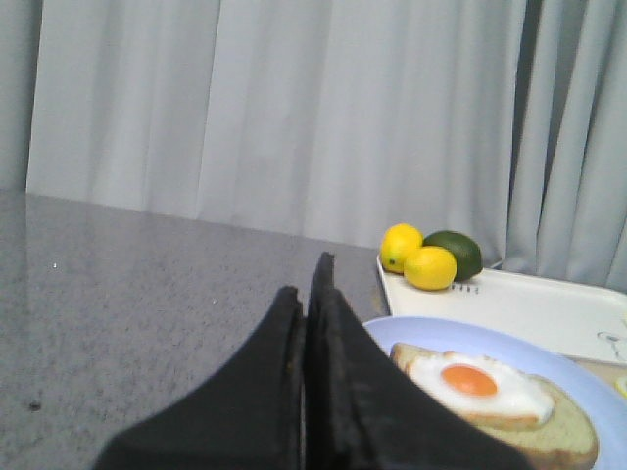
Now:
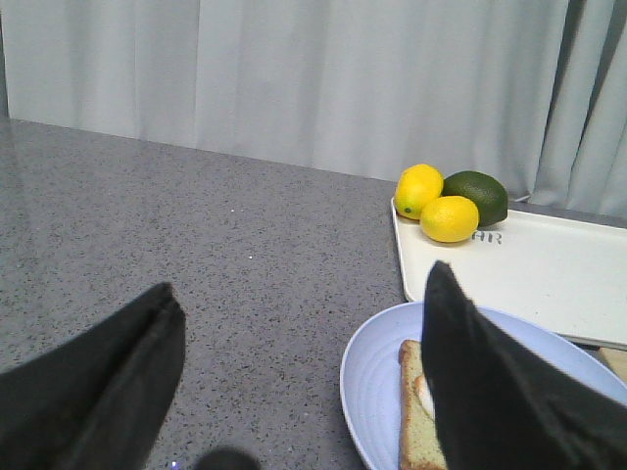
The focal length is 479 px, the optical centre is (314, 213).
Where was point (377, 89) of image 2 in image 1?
[360, 165]
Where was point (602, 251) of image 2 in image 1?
[571, 302]
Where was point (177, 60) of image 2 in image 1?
[186, 140]
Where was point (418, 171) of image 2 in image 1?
[400, 229]
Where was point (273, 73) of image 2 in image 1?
[270, 152]
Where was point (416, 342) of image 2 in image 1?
[404, 343]
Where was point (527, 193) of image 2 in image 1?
[499, 259]
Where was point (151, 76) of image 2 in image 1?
[161, 155]
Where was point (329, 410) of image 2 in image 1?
hidden
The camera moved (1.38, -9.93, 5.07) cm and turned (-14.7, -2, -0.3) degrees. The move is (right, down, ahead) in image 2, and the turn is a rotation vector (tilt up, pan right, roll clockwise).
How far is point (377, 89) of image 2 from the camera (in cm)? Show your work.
In image 1: (360, 165)
Lens distortion: small
With the camera's turn undone = (360, 165) rotated by (14.7, 2, 0.3) degrees = (381, 34)
Shift in y = 34 − 89 = -55 px
Pixels from centre = 34 − 213 = -179 px
Depth = (focal length × move down − pixels from centre × move ahead) ÷ shift = (479 × (-9.93) − (-179) × 5.07) ÷ (-55) = (-4756.47 − (-907.53)) ÷ (-55) = -3848.94 ÷ (-55) = 70.0 cm
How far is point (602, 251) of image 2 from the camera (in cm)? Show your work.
In image 1: (571, 302)
Lens distortion: small
With the camera's turn undone = (571, 302) rotated by (14.7, 2, 0.3) degrees = (589, 180)
Shift in y = 180 − 251 = -71 px
Pixels from centre = 180 − 213 = -33 px
Depth = (focal length × move down − pixels from centre × move ahead) ÷ shift = (479 × (-9.93) − (-33) × 5.07) ÷ (-71) = (-4756.47 − (-167.31)) ÷ (-71) = -4589.16 ÷ (-71) = 64.6 cm
